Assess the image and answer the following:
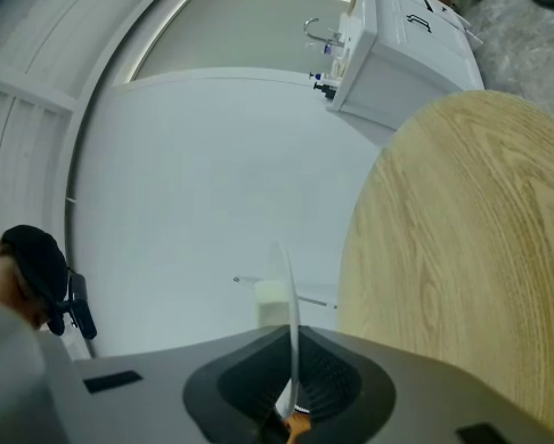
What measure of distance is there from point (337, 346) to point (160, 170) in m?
0.959

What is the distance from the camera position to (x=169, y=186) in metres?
0.754

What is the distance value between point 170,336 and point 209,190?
0.756 metres

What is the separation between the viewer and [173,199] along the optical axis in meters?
0.752

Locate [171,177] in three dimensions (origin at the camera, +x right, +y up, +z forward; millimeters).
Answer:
(-491, 211, 756)

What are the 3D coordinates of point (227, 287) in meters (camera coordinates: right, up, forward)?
(-0.230, -0.288, 0.741)

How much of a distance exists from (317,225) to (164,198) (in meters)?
0.709

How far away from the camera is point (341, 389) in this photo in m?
0.050

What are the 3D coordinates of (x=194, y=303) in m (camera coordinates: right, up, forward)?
(-0.400, -0.368, 0.735)

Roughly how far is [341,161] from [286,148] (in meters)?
0.251

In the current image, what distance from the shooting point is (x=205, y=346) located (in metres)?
0.064

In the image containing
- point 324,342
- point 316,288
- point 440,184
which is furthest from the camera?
point 316,288

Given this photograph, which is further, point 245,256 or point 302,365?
point 245,256

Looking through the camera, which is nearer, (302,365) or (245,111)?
(302,365)

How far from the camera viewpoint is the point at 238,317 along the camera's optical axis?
74.0 cm

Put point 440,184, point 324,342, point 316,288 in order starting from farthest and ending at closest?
point 316,288 → point 440,184 → point 324,342

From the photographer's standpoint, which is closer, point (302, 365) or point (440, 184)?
point (302, 365)

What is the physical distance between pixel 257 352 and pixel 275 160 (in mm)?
759

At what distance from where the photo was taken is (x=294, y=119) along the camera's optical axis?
74.8 centimetres

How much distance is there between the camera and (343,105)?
0.655 m

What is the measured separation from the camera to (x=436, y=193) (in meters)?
0.161

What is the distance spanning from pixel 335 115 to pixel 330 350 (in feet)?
3.004

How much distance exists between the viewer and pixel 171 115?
2.532ft
